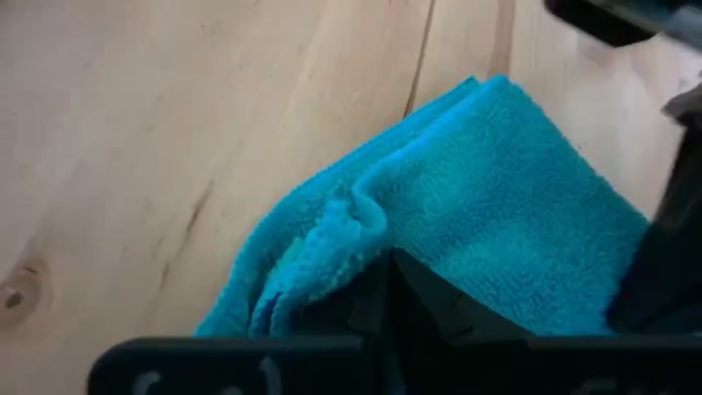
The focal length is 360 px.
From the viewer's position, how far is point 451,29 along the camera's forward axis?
0.481ft

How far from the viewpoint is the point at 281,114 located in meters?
0.108

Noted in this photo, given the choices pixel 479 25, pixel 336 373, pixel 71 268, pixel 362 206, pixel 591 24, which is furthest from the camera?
pixel 479 25

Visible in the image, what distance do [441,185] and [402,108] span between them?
3.1 centimetres

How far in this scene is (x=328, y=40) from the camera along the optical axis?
0.398ft

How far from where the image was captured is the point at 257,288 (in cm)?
9.1

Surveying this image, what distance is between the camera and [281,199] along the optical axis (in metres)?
0.101

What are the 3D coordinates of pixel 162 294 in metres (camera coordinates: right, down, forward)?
(-0.046, 0.022, 0.084)

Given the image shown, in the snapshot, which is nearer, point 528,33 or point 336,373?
point 336,373

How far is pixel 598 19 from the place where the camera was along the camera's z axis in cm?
13.0

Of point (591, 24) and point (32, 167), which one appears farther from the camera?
point (591, 24)

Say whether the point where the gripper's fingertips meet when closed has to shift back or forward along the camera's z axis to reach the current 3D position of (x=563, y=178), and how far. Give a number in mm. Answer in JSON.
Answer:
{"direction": "forward", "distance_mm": 25}

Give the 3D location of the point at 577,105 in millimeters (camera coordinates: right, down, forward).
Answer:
(106, -45, 167)

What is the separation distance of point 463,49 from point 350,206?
0.089 metres

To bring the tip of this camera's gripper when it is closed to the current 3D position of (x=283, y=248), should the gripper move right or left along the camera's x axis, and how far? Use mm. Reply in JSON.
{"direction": "left", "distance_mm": 29}

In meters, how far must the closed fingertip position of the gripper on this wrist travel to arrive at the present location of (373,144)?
0.038

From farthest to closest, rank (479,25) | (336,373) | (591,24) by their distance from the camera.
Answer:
(479,25)
(591,24)
(336,373)

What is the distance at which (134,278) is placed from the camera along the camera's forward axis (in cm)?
8.3

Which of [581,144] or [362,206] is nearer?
[362,206]

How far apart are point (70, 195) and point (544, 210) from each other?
14.4 centimetres

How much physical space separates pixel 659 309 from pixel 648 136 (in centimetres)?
11.9

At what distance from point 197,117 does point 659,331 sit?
0.495 ft

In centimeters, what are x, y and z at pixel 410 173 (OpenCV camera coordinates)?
(1.8, -0.9, 11.5)

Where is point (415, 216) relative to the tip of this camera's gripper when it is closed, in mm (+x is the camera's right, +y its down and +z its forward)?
(9, -14, 3)

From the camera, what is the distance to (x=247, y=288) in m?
0.090

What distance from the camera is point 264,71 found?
0.358ft

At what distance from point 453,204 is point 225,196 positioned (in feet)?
0.233
